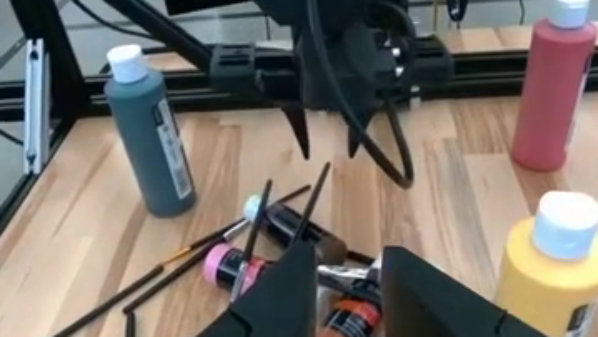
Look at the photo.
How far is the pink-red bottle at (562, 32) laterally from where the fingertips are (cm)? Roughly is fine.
21 centimetres to the right

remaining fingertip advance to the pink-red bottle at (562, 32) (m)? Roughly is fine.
0.36 metres

